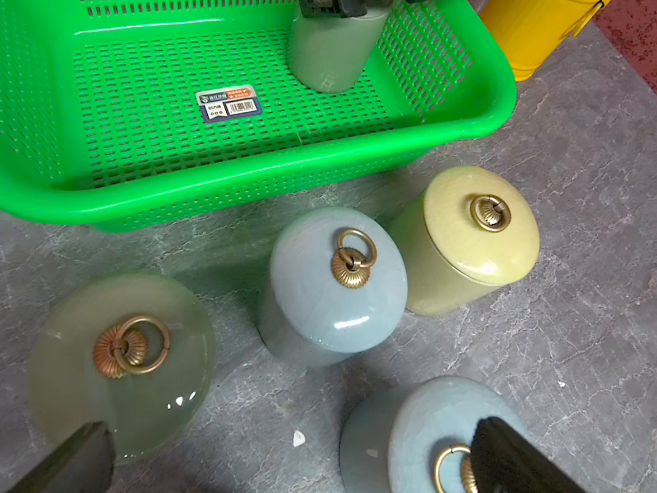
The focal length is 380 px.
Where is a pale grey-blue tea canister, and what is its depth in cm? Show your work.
Position in the image: (331, 305)
Edge pixels: (268, 273), (404, 306)
Size in pixels = √((404 - 268)² + (306 - 273)²) = 140 px
Actual size ≈ 7.6 cm
Depth = focal length × actual size / size in pixels = 380 × 7.6 / 140 = 20.6 cm
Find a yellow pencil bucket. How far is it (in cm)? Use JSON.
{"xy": [543, 5], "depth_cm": 37.8}
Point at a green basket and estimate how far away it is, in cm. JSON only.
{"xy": [115, 2], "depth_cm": 34.1}
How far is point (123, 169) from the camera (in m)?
0.30
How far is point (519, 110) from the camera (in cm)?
43.5
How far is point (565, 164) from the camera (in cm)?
41.1
